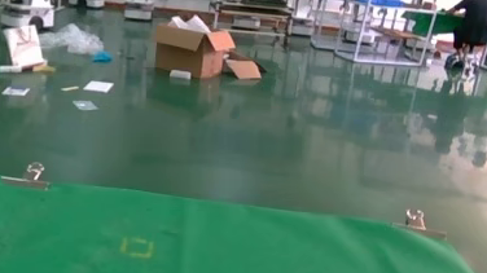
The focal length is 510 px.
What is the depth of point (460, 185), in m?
3.13
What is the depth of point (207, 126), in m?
3.43
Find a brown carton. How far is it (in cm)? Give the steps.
Location: (184, 49)
Edges: (156, 48), (223, 56)
Size in pixels = sqrt((223 - 156)^2 + (56 - 48)^2) = 67 px
Real size ≈ 57.2 cm
Depth = focal length * real size / size in pixels = 510 * 57.2 / 67 = 435.4 cm
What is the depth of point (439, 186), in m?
3.06
